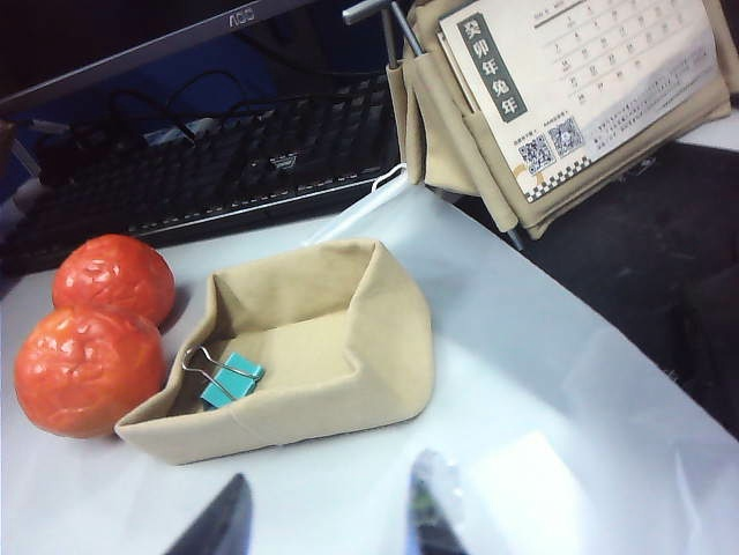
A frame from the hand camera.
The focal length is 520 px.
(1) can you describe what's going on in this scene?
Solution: it's a desk with a light covering, where a beige fabric tray holding a teal binder clip sits next to two round red tomato-like items. behind them are a black keyboard and the lower edge of a monitor, with a calendar in a beige fabric holder to the right. two blurry dark gripper tips poke in at the bottom.
(2) Depth to the oranges at [91, 370], please. [cm]
Solution: 27.3 centimetres
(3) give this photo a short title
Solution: cluttered desk with a fabric tray
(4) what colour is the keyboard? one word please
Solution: black
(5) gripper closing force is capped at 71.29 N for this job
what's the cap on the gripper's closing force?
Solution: the closing force is capped at 71.29 N.
(6) Please tell me the depth of the surface at [54, 397] as seen from the camera. [cm]
Solution: 27.0 centimetres
